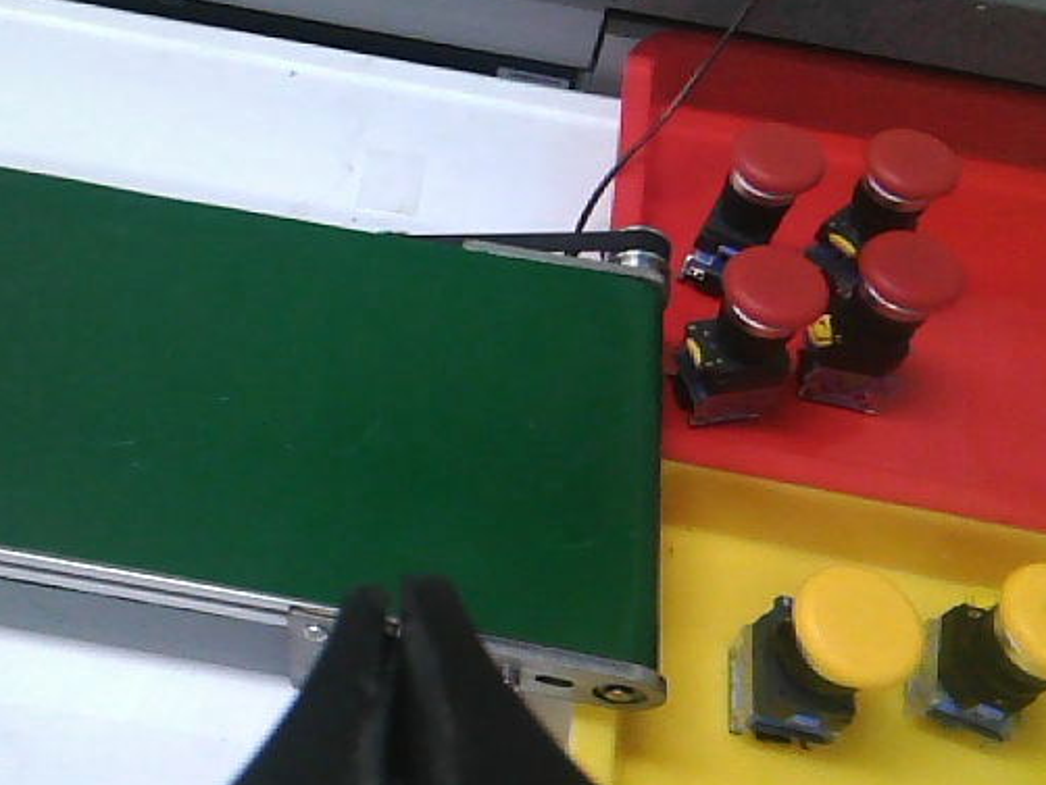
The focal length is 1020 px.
By my estimate, the red tray at column 967, row 444 is 0.429 metres from the camera.
The red button at column 911, row 167 lies at roughly 0.411 metres from the camera.
The real width of the red button at column 911, row 167 is roughly 0.035 metres.
In the real scene, the red button at column 911, row 167 and the red tray at column 967, row 444 are separated by 0.117 metres, point to point.
